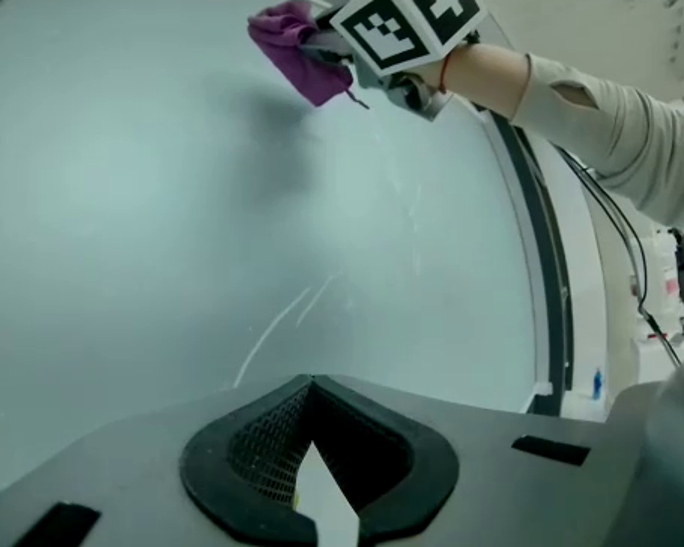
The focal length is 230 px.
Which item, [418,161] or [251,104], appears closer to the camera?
[251,104]

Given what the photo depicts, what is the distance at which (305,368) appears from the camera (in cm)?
21.2

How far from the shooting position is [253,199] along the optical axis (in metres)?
0.20

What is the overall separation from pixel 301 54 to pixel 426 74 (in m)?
0.14

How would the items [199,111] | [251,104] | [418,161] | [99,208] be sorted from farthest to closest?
[418,161] → [251,104] → [199,111] → [99,208]

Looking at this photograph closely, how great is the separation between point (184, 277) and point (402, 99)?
0.28m

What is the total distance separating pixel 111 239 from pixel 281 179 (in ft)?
0.57

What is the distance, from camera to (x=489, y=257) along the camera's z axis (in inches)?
21.21

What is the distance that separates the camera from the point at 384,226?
1.014 feet

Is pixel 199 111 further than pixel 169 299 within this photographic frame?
Yes

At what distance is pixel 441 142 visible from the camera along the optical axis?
0.49 m

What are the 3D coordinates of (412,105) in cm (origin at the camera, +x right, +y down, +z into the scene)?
(8.3, -18.0, 21.2)

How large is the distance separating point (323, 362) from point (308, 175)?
20.9cm

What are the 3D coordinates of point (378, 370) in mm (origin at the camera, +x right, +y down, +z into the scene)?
(46, 117, 267)

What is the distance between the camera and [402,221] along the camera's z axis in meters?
0.34

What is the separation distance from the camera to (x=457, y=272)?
0.42m

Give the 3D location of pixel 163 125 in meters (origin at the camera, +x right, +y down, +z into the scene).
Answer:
(-0.170, -0.147, 0.154)

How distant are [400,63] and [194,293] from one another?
0.25m

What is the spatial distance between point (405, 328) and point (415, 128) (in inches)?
15.92

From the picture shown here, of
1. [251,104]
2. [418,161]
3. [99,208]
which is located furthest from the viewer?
[418,161]

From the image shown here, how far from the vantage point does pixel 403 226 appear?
336 millimetres

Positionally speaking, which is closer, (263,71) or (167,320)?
(167,320)

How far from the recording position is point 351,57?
0.590 ft
